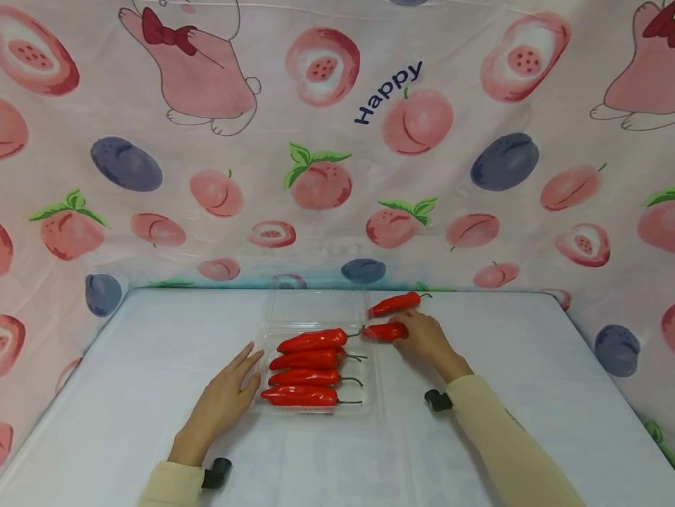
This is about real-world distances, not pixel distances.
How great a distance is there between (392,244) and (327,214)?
0.156 meters

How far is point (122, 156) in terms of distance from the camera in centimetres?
51.4

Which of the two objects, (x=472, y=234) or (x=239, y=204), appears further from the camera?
(x=472, y=234)

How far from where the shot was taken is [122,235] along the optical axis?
64.9cm

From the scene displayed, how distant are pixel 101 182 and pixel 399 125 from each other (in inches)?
19.62

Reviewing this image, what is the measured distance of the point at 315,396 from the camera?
55.7cm

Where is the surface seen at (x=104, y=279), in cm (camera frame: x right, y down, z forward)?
(-50.2, 6.1, 71.0)

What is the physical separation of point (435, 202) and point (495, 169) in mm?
108

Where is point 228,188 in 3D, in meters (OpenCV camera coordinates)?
(-0.182, -0.121, 0.559)

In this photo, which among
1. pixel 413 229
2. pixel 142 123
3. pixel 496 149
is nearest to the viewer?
pixel 142 123

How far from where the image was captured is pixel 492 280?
2.540 ft

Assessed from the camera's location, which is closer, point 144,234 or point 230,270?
point 144,234

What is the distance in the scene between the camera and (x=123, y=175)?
54.2 centimetres

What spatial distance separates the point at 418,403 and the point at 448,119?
507mm

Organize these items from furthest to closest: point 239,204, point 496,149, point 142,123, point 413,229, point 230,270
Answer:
point 230,270 > point 413,229 > point 239,204 > point 496,149 > point 142,123

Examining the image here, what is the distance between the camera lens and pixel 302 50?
0.414 metres

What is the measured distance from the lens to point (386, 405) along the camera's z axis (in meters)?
0.581

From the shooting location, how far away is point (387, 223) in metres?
0.640

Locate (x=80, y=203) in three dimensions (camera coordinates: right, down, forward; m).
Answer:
(-0.455, -0.098, 0.585)

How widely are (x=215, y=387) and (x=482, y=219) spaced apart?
55.8 cm

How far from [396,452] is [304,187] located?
19.28 inches

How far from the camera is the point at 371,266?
0.755 m

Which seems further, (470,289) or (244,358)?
(470,289)
